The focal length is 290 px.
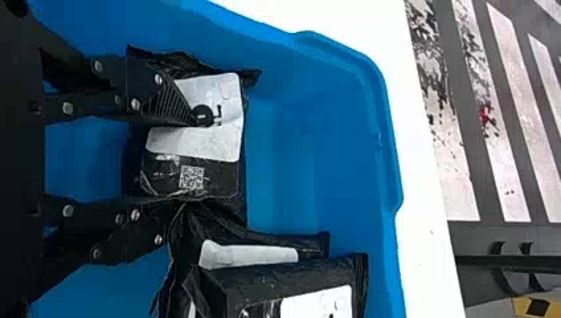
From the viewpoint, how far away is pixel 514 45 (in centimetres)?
283.5

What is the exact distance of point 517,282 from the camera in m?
1.684

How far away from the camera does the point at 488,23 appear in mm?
2675

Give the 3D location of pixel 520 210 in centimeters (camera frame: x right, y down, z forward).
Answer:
(164.4, 36.5, 198.6)

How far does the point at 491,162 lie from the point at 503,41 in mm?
1506

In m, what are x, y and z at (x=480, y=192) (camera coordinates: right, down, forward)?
(1.237, 0.221, 1.799)

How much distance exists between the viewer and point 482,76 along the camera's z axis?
2277mm

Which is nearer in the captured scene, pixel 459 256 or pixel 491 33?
pixel 459 256

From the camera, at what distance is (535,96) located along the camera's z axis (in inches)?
107.80

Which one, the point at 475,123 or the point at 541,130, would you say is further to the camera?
the point at 541,130

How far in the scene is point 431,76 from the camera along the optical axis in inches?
74.52

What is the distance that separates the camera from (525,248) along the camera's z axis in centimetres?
188.3

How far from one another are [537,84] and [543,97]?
0.145m

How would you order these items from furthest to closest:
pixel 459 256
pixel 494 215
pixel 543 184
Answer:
pixel 543 184, pixel 494 215, pixel 459 256

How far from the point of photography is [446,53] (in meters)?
2.085

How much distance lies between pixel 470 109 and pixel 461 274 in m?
1.165

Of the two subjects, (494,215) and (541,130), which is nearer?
(494,215)

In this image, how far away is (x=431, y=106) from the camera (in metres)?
1.789

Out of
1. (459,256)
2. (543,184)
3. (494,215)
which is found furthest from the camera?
(543,184)

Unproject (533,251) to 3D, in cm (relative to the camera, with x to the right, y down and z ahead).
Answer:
(167.4, 62.8, 191.8)

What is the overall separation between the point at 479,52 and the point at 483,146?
935 mm

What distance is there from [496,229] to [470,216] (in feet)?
0.893

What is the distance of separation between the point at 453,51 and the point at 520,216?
1.277 meters
